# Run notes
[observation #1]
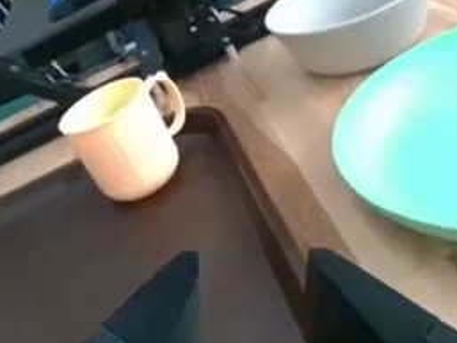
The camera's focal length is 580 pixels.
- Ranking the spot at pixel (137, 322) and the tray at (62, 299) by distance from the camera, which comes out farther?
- The tray at (62, 299).
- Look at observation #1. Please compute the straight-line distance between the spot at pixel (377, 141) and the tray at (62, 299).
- 27.8 centimeters.
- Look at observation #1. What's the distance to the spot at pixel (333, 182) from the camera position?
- 45.2 centimeters.
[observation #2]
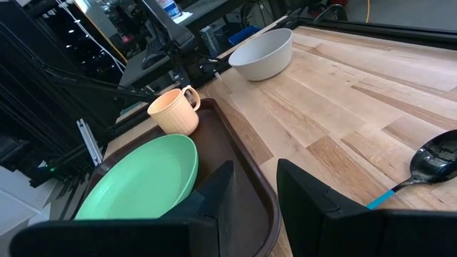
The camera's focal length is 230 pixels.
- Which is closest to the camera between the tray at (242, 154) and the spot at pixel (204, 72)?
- The tray at (242, 154).
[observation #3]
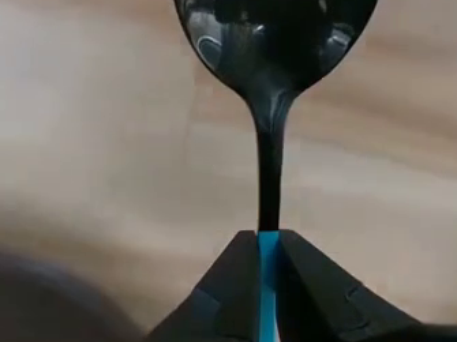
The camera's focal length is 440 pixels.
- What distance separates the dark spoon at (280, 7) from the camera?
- 8.8 centimeters.
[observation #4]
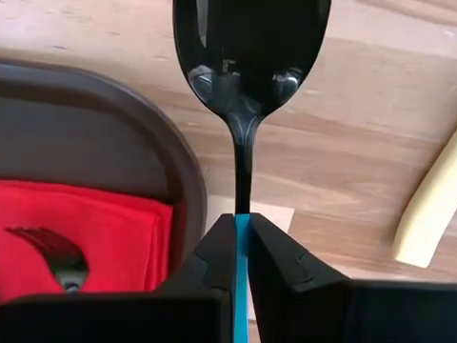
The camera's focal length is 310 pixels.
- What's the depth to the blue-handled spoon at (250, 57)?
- 8.7 centimeters.
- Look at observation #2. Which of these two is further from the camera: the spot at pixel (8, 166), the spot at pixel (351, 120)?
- The spot at pixel (8, 166).
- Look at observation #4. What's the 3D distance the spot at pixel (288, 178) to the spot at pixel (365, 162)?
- 3.9 centimeters.
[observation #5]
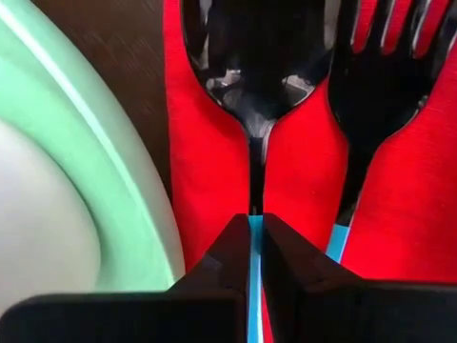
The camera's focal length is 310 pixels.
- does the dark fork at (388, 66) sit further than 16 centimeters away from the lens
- No.
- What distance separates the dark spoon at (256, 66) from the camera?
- 8.7 centimeters.
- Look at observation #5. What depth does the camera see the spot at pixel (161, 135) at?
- 12.8 centimeters.
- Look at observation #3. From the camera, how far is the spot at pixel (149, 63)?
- 14.1 centimeters.
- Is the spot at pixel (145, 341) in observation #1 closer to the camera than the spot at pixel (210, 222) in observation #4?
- Yes.
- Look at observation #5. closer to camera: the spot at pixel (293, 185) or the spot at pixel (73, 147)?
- The spot at pixel (293, 185).
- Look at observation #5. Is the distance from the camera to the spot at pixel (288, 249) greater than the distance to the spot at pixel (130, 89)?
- No.
